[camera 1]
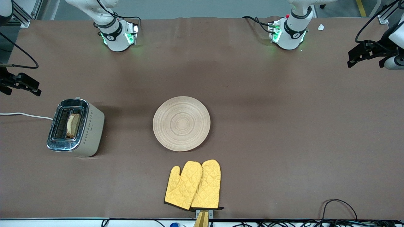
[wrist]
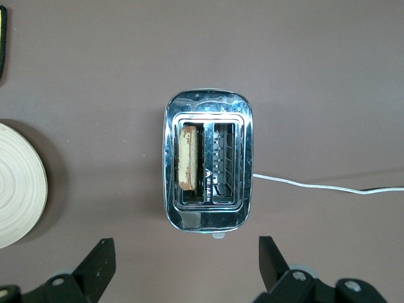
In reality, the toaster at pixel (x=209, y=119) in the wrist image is 6.0 inches wide.
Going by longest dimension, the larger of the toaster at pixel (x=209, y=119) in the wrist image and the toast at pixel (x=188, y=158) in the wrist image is the toaster.
